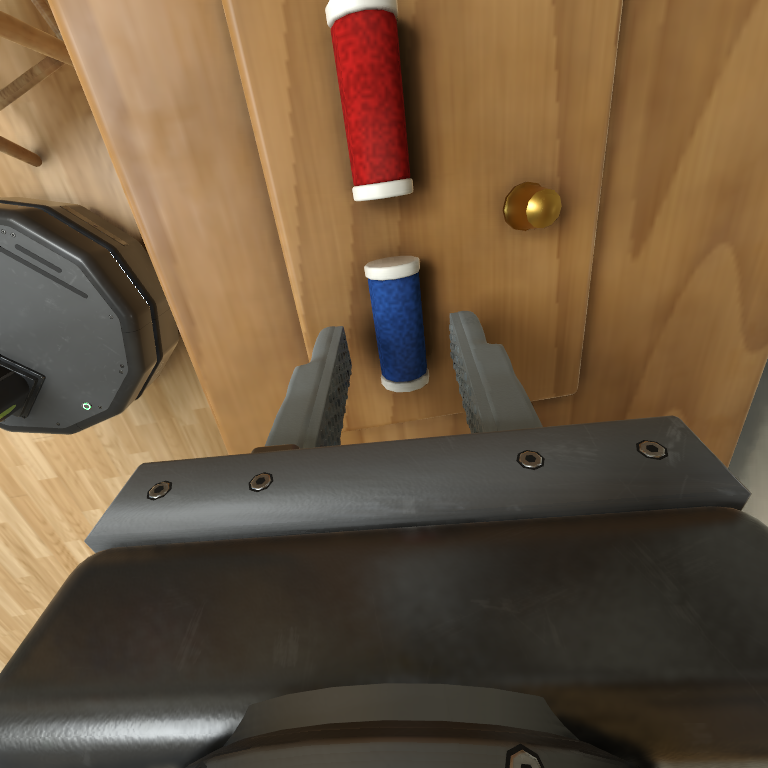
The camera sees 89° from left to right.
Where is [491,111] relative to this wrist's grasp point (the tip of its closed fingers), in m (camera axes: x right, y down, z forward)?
(0.035, -0.086, -0.015)

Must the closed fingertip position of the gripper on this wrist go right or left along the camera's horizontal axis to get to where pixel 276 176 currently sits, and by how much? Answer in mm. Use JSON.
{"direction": "left", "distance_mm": 48}

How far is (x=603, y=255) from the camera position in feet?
0.622

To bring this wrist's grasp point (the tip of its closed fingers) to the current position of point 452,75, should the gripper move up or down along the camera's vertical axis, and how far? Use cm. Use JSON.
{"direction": "up", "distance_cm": 9.5}

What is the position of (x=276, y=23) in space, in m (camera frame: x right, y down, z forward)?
(-0.036, -0.122, 0.131)

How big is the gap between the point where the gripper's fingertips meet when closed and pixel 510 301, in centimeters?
6.1

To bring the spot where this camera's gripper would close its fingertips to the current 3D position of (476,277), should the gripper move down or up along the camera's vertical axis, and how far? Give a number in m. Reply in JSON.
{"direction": "up", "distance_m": 0.030}

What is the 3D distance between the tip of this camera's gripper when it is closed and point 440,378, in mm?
45

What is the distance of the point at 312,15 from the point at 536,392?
0.184 m

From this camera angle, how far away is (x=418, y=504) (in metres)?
0.065

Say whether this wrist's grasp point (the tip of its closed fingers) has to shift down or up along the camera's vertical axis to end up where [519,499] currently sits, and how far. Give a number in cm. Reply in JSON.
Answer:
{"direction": "down", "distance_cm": 3.7}

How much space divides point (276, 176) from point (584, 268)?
0.141 m

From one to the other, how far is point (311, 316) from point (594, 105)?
141 millimetres

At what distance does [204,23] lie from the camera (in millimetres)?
138

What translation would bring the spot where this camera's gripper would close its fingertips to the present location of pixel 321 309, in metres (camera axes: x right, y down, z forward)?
(-0.035, -0.016, 0.014)

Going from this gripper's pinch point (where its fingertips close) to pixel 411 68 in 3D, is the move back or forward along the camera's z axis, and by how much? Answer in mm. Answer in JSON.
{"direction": "back", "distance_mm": 23}

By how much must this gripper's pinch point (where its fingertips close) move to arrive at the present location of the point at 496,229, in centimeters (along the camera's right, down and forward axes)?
(4.3, -4.9, 0.5)

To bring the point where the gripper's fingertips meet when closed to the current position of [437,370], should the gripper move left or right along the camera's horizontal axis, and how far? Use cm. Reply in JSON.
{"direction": "right", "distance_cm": 2.1}

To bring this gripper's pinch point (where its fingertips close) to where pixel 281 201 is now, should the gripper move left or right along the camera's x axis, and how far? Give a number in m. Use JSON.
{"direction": "left", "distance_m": 0.047}

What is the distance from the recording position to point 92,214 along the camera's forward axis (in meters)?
0.914
